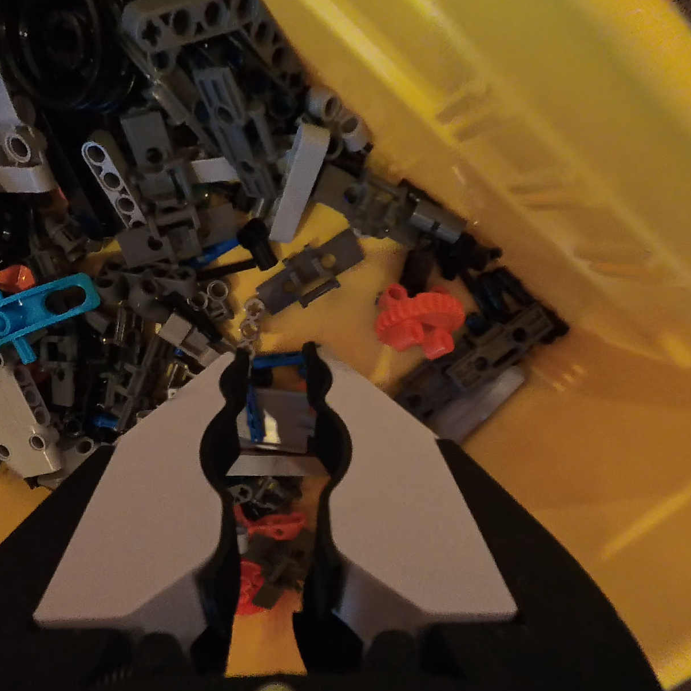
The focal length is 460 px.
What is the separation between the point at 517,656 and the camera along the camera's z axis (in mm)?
59

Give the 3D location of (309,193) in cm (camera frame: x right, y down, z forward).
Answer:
(-1.3, -4.5, 14.2)

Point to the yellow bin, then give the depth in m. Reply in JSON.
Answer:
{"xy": [566, 152], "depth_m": 0.091}

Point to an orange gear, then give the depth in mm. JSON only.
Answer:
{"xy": [417, 318], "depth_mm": 152}

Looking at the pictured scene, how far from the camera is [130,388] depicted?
0.15 m

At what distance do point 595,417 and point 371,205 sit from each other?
91 millimetres

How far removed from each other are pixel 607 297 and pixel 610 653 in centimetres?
9.3

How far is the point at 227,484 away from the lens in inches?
6.82

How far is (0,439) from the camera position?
147 mm

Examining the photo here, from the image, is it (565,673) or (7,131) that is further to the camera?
(7,131)

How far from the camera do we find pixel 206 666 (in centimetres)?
16.0

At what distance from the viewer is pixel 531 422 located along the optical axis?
16.1cm

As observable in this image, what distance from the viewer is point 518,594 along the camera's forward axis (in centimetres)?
6.7

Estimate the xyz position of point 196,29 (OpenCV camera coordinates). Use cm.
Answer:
(-3.7, -7.4, 11.3)

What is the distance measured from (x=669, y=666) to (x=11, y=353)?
0.19 meters

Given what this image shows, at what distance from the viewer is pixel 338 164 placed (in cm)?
14.8

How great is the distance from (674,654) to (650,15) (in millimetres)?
108
